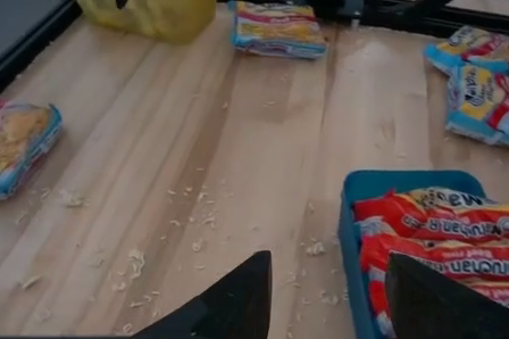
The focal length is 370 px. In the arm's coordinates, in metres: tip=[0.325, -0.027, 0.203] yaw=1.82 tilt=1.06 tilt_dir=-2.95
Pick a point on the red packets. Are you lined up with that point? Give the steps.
Red packets: pixel (467, 264)
Where the gripper would land if lowered straight down: below the image
Gap right in the image ≈ 0.108 m
Gap up in the image ≈ 0.069 m
Image right, in the arm's axes = (cos(yaw), sin(yaw)) = (cos(1.82), sin(1.82)) = (-0.247, 0.969)
Image up, in the arm's axes = (-sin(yaw), cos(yaw)) = (-0.969, -0.247)
Move = gap right * image right + gap up * image up = 0.108 * (-0.247, 0.969) + 0.069 * (-0.969, -0.247) = (-0.094, 0.088) m
New position = tip + move = (0.325, -0.027) + (-0.094, 0.088) = (0.231, 0.061) m
Length of the move = sqrt((-0.094)^2 + 0.088^2) = 0.129 m
Lined up (within 0.02 m)? 0.129 >= 0.02, so no
